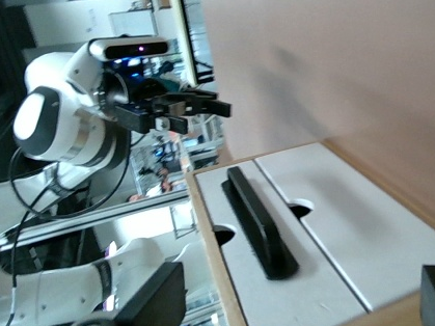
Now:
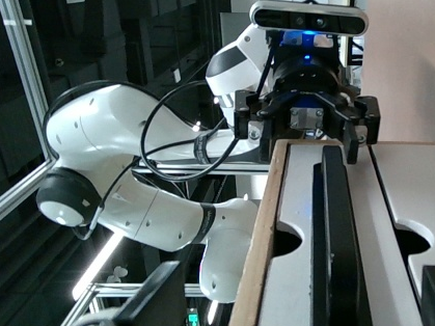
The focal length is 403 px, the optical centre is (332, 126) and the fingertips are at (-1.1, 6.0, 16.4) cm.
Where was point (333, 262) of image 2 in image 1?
[265, 228]
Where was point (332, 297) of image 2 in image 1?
[270, 245]
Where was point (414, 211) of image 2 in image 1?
[297, 192]
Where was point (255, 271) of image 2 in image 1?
[216, 254]
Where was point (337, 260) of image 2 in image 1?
[267, 227]
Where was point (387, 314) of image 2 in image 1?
[298, 248]
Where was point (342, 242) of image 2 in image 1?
[265, 218]
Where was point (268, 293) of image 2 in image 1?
[228, 262]
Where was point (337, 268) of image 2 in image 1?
[268, 230]
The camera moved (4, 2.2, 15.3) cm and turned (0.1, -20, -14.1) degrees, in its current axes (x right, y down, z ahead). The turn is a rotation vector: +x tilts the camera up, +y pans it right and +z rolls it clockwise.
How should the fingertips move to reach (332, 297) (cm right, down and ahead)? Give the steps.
Match in image 1: (270, 245)
Lens distortion: small
With the camera's turn undone = (270, 245) rotated by (-0.1, 20, 14.1) degrees = (383, 244)
Shift in y = 244 - 297 = -53 px
Pixels from centre = 244 - 126 = 118 px
Depth = (focal length · move down - pixels from centre · move ahead) / shift = (403 · 2.2 - 118 · 15.3) / (-53) = (886.6 - 1805.4) / (-53) = -918.8 / (-53) = 17.3 cm
Right of the camera = (x - centre x) · depth / focal length = (332 - 332) · 17.3 / 403 = 0.0 cm
Down from the camera = (y - centre y) · depth / focal length = (297 - 126) · 17.3 / 403 = 7.3 cm
From the fingertips = (right, down, depth) - fingertips = (0.0, 7.3, 17.3) - (-1.1, 6.0, 16.4) = (1.1, 1.3, 0.9) cm
Between the fingers? maybe
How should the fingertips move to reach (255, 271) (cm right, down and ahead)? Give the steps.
Match in image 1: (216, 254)
Lens distortion: small
With the camera's turn undone = (216, 254) rotated by (-0.1, 20, 14.1) degrees = (332, 235)
Shift in x = 332 - 255 = 77 px
Pixels from centre = 332 - 332 = 0 px
Depth = (focal length · move right - pixels from centre · move ahead) / shift = (403 · 4 - 0 · 15.3) / 77 = (1612 - 0) / 77 = 1612 / 77 = 20.9 cm
Right of the camera = (x - centre x) · depth / focal length = (255 - 332) · 20.9 / 403 = -4.0 cm
Down from the camera = (y - centre y) · depth / focal length = (271 - 126) · 20.9 / 403 = 7.5 cm
From the fingertips = (right, down, depth) - fingertips = (-4.0, 7.5, 20.9) - (-1.1, 6.0, 16.4) = (-2.9, 1.5, 4.5) cm
Between the fingers? no
